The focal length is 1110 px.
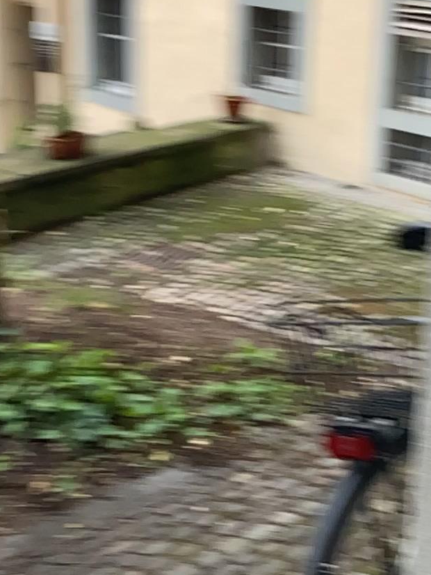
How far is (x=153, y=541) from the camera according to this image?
323cm

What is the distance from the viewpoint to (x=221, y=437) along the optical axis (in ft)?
13.1

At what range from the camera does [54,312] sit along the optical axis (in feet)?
16.1

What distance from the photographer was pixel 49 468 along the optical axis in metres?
3.69

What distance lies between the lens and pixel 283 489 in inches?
142

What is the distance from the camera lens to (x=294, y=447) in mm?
3954
